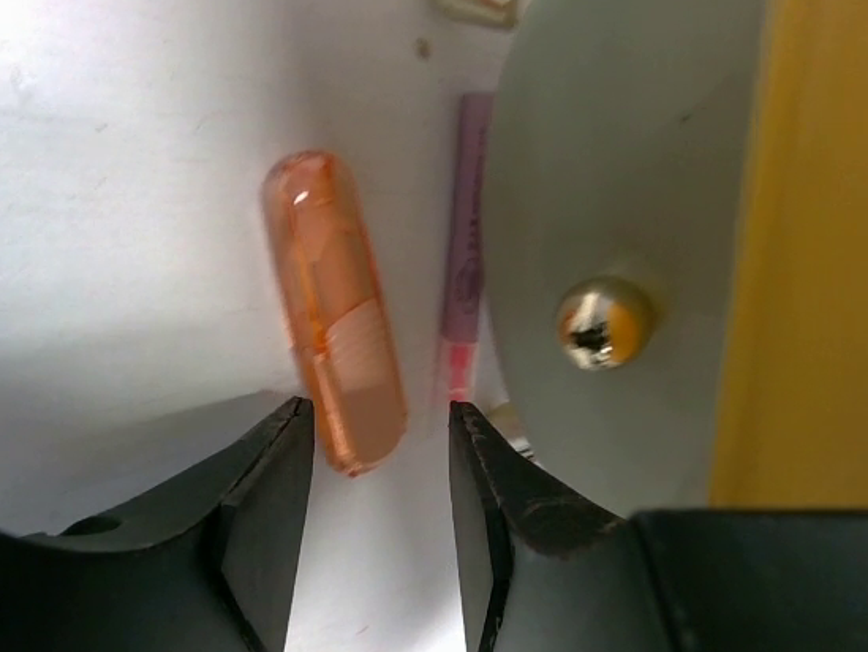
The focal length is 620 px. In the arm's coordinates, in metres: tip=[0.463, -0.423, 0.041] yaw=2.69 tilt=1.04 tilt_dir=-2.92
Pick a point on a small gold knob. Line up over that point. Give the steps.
Small gold knob: pixel (606, 314)
Where the gripper would land: (340, 400)
Offset right in the image: about 0.035 m
Offset up in the image: about 0.024 m
Image right, in the arm's axes = (cos(yaw), sin(yaw)) = (cos(2.69), sin(2.69)) = (-0.900, 0.436)
Image up, in the arm's axes = (-sin(yaw), cos(yaw)) = (-0.436, -0.900)
Move = offset right * image right + offset up * image up = 0.035 * (-0.900, 0.436) + 0.024 * (-0.436, -0.900) = (-0.042, -0.006) m
Goal = tip + move = (0.463, -0.423) + (-0.042, -0.006) = (0.421, -0.429) m
Distance to move = sqrt((-0.042)^2 + (-0.006)^2) = 0.042 m
Lined up before moving (within 0.02 m)? 0.042 >= 0.02, so no
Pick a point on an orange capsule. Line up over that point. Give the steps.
Orange capsule: pixel (324, 261)
Where the gripper would land: (340, 400)
Offset right in the image: about -0.004 m
Offset up in the image: about 0.037 m
Image right, in the arm's axes = (cos(yaw), sin(yaw)) = (cos(2.69), sin(2.69)) = (-0.900, 0.436)
Image up, in the arm's axes = (-sin(yaw), cos(yaw)) = (-0.436, -0.900)
Move = offset right * image right + offset up * image up = -0.004 * (-0.900, 0.436) + 0.037 * (-0.436, -0.900) = (-0.013, -0.035) m
Goal = tip + move = (0.463, -0.423) + (-0.013, -0.035) = (0.450, -0.458) m
Distance to move = sqrt((-0.013)^2 + (-0.035)^2) = 0.037 m
Lined up before moving (within 0.02 m)? 0.037 >= 0.02, so no
